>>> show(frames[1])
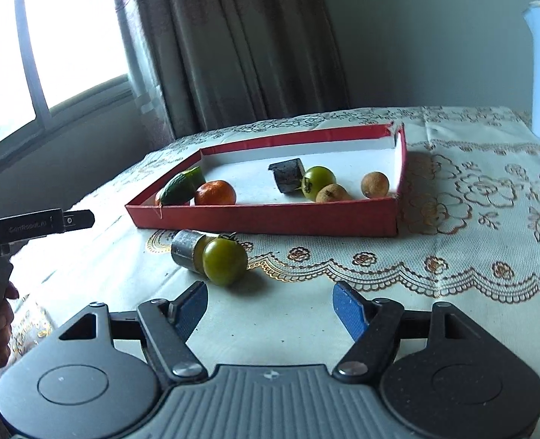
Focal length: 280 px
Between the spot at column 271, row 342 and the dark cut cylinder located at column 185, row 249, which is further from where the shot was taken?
The dark cut cylinder located at column 185, row 249 is further away.

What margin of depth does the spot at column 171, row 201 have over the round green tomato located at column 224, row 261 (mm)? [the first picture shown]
88 millimeters behind.

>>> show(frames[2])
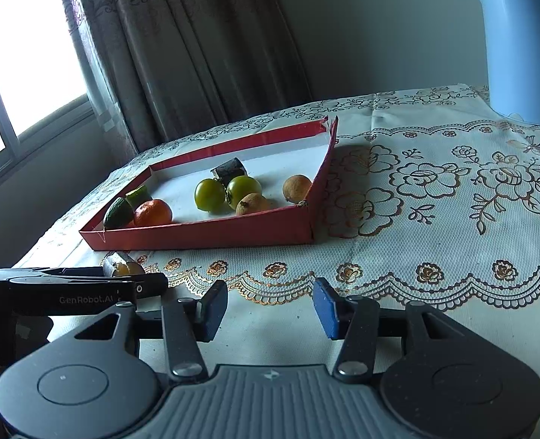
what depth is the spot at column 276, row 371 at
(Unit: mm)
Depth: 57 millimeters.

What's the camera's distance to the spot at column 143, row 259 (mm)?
Depth: 271 millimeters.

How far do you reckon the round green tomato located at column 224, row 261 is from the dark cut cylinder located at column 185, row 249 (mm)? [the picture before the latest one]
It comes to 38 millimeters.

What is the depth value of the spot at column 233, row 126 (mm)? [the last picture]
Roughly 627 millimeters.

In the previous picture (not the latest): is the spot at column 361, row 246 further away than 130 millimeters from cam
Yes.

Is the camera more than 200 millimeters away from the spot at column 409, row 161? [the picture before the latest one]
Yes.

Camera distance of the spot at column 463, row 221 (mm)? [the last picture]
I'd estimate 171 millimeters.

